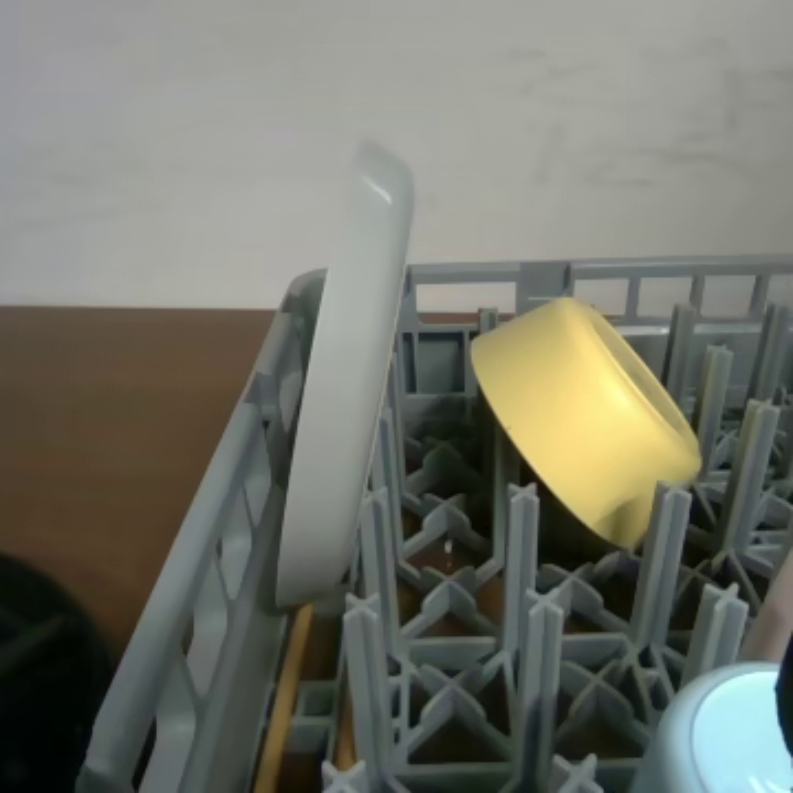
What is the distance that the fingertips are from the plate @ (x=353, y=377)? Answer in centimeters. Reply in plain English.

The straight-line distance between the gripper tips and the plate @ (x=353, y=377) is 13.0cm.

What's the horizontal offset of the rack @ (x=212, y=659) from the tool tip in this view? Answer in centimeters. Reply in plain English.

The side-to-side move that centers the gripper on the rack @ (x=212, y=659) is 7.2cm to the left.

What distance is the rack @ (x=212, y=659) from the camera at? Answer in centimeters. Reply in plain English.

The distance from the camera to the rack @ (x=212, y=659) is 22.8cm.

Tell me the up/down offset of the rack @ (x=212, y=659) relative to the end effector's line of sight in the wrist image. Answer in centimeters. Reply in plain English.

The gripper's vertical error to the rack @ (x=212, y=659), expressed in its own frame, is 10.1cm down.

